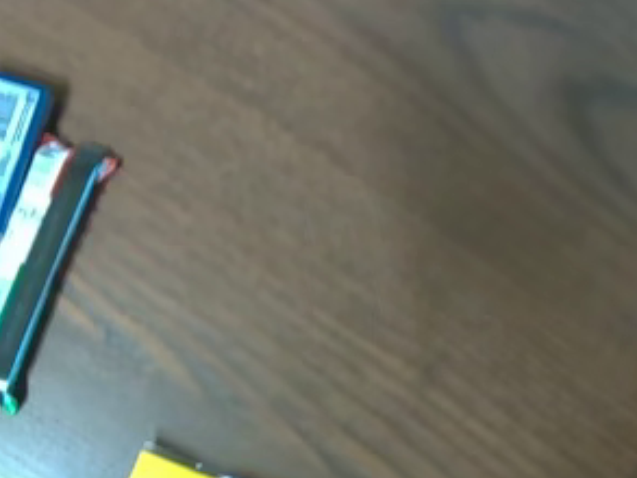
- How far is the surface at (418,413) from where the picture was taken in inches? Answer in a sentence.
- The distance from the camera to the surface at (418,413) is 14.5 inches.
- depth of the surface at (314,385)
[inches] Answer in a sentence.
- Along the camera's viewing axis, the surface at (314,385) is 14.4 inches out.
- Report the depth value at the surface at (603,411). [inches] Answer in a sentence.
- From where the picture was taken, the surface at (603,411) is about 15.0 inches away.
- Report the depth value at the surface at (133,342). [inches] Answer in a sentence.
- The distance from the camera to the surface at (133,342) is 14.1 inches.
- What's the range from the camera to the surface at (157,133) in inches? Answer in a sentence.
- The z-distance from the camera to the surface at (157,133) is 14.9 inches.
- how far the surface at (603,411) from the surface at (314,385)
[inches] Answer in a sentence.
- Going straight from the surface at (603,411) to the surface at (314,385) covers 6.3 inches.
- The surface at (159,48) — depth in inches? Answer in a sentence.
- The estimated depth of the surface at (159,48) from the camera is 15.2 inches.
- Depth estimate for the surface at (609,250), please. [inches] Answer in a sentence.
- In this image, the depth of the surface at (609,250) is roughly 15.7 inches.
